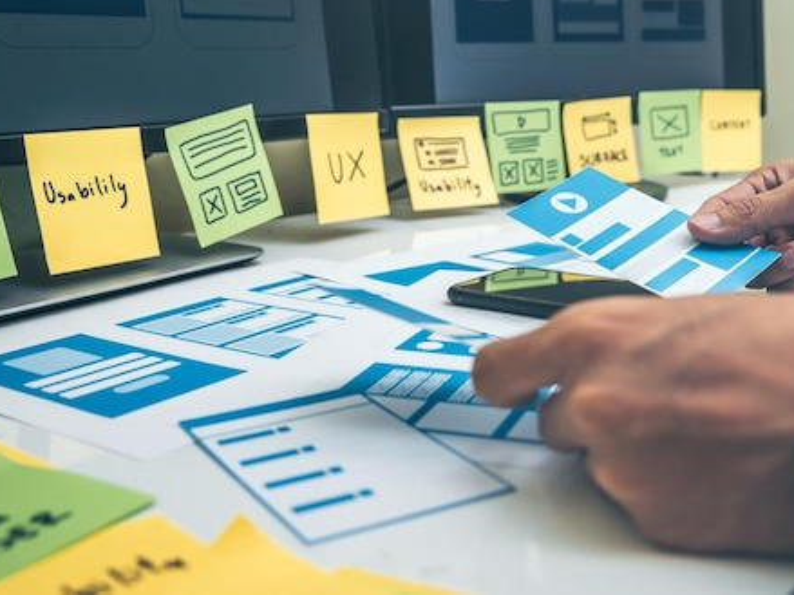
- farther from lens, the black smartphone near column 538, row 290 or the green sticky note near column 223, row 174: green sticky note
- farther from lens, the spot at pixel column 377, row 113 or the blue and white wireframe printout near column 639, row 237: spot at pixel column 377, row 113
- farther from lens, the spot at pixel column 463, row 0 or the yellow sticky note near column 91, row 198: spot at pixel column 463, row 0
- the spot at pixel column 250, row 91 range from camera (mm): 813
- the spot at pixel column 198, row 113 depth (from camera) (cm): 77.9
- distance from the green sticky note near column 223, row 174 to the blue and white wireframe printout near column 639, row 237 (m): 0.269
